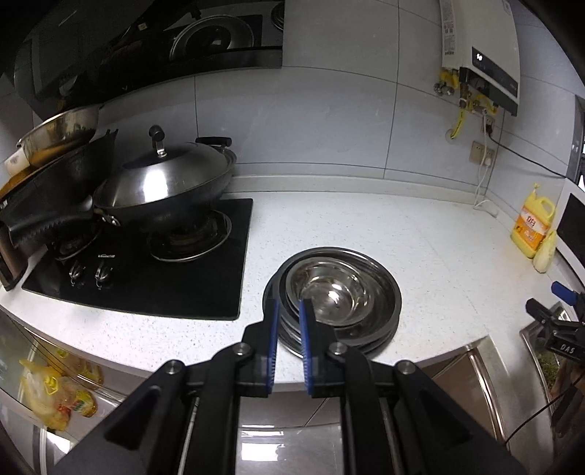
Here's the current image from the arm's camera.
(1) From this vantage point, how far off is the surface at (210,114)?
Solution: The depth is 22.3 in.
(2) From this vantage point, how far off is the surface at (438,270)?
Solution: The depth is 17.0 in.
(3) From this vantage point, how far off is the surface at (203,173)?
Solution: The depth is 14.7 in.
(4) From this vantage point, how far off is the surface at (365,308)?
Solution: The depth is 12.0 in.
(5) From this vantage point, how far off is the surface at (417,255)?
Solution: The depth is 18.6 in.
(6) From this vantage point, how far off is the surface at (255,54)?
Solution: The depth is 17.0 in.
